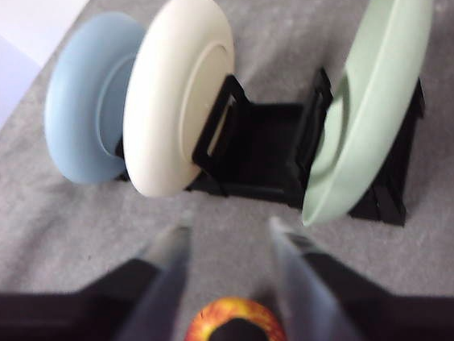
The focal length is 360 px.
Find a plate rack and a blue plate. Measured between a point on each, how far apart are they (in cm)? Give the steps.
Plate rack: pixel (266, 151), depth ≈ 39.5 cm
Blue plate: pixel (81, 122), depth ≈ 36.3 cm
Offset in the image plane ≈ 18.9 cm
Depth offset = 39.5 - 36.3 = 3.2 cm
Distance = sqrt(offset in the image plane^2 + depth offset^2) = sqrt(18.9^2 + 3.2^2) = 19.2 cm
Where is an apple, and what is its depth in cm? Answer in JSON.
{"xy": [233, 308], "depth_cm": 26.3}
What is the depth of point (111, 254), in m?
0.436
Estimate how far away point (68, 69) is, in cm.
34.6
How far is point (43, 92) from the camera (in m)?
0.789
